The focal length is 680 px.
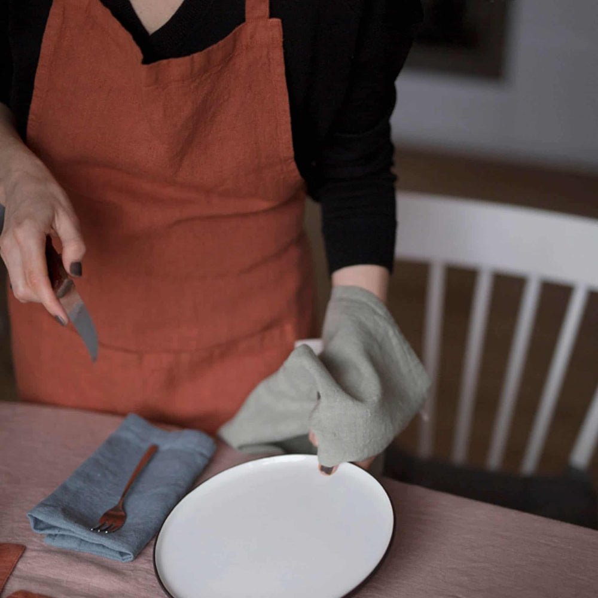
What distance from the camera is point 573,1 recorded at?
120 inches

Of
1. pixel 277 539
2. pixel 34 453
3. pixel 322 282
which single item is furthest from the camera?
pixel 322 282

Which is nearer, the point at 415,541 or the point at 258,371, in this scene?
the point at 415,541

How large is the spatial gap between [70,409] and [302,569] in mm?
380

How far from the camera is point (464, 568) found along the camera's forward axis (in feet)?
1.95

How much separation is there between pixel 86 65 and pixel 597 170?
3.08 meters

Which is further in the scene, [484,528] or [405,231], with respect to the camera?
[405,231]

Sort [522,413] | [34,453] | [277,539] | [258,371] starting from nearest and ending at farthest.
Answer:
[277,539] < [34,453] < [258,371] < [522,413]

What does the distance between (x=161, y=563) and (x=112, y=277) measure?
1.12 feet

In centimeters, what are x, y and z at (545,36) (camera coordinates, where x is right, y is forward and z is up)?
(113, 314, 120)

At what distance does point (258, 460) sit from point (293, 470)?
1.4 inches

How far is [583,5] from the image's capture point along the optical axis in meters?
3.03

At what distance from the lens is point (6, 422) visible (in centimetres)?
78

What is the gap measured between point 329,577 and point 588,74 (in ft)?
10.3

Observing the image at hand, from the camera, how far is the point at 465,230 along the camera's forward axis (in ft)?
3.47

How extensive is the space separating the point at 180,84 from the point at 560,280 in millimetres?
646

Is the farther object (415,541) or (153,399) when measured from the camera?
(153,399)

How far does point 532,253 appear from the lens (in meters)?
1.03

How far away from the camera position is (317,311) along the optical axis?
1.02m

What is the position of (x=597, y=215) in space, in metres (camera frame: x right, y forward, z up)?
(1.25, 2.87, 0.35)

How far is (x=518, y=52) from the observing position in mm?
3234

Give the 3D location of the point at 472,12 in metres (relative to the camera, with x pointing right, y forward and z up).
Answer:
(0.82, 3.23, 1.35)

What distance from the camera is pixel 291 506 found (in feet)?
2.08
